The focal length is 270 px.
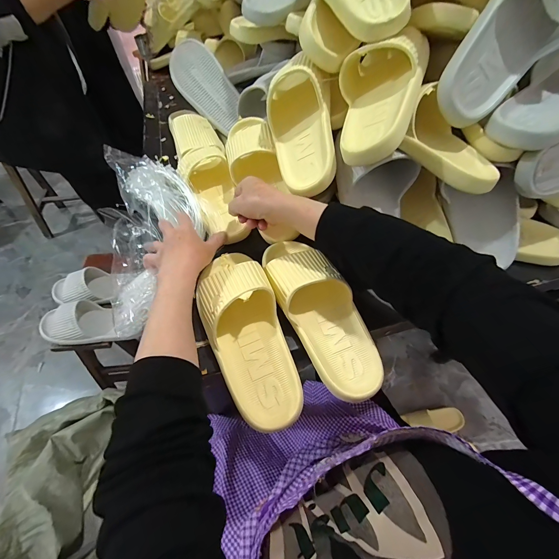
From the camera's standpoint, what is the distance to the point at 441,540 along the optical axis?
0.179 meters

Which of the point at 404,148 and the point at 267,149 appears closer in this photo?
the point at 404,148

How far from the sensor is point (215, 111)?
63.2 centimetres

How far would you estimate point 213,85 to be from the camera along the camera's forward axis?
2.070ft

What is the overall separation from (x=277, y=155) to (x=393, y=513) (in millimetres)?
450

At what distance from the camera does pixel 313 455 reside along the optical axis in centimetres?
50.6

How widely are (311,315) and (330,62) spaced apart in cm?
35.6

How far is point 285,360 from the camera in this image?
34.8cm

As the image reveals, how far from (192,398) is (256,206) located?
0.250 m

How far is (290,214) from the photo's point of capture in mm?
369

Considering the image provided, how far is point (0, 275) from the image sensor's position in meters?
1.552

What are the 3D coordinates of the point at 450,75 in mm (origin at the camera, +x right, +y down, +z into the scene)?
(214, -255, 344)

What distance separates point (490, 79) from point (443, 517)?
18.92 inches

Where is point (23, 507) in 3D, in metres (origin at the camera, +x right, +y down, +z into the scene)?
(-0.660, 0.588, 0.708)

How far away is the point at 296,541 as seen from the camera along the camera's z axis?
23.0cm

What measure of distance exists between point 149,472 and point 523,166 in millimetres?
554

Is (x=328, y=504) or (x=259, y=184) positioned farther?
(x=259, y=184)

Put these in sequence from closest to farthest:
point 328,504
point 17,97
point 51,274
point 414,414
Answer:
point 328,504 < point 17,97 < point 414,414 < point 51,274

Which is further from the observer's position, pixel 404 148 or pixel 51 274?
pixel 51 274

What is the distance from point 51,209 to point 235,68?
176.8cm

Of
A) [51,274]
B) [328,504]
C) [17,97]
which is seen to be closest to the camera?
[328,504]

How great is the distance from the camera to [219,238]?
0.440 m

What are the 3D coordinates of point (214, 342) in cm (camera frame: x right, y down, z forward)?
(-8.2, 8.0, 34.8)
